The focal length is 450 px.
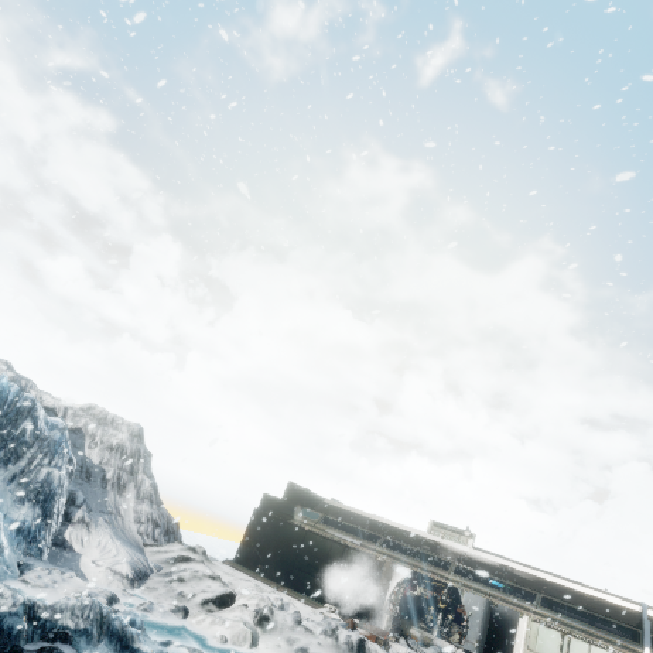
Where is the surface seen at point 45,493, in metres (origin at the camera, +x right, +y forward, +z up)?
(-10.28, 17.46, -6.28)

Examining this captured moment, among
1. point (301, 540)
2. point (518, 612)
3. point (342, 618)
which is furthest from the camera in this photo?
point (301, 540)

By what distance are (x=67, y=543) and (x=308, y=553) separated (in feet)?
34.2

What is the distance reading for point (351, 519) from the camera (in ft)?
79.8

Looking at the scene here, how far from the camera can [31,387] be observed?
78.2 ft

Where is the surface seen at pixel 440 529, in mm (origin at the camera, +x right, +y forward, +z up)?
(6587, 25063, -11616)

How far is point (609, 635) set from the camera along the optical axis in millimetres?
15643

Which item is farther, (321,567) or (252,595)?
(321,567)

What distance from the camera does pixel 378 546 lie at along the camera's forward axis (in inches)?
838

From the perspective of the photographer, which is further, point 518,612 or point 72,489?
point 72,489

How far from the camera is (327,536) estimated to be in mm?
22056

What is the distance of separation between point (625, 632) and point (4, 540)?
85.6 ft

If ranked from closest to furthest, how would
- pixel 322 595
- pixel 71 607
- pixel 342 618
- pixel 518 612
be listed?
pixel 71 607, pixel 518 612, pixel 342 618, pixel 322 595

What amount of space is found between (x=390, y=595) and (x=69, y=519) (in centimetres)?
1351

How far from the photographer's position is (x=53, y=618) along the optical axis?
9.39m

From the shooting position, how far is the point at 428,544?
2192 cm

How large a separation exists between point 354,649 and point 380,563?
16.7 feet

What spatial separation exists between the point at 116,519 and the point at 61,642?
41.8 ft

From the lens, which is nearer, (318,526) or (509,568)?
(509,568)

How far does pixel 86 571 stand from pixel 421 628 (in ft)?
58.3

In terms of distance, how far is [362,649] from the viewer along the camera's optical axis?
621 inches

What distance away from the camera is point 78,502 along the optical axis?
18950 millimetres

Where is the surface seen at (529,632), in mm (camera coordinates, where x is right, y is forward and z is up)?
(7783, 16447, -11696)
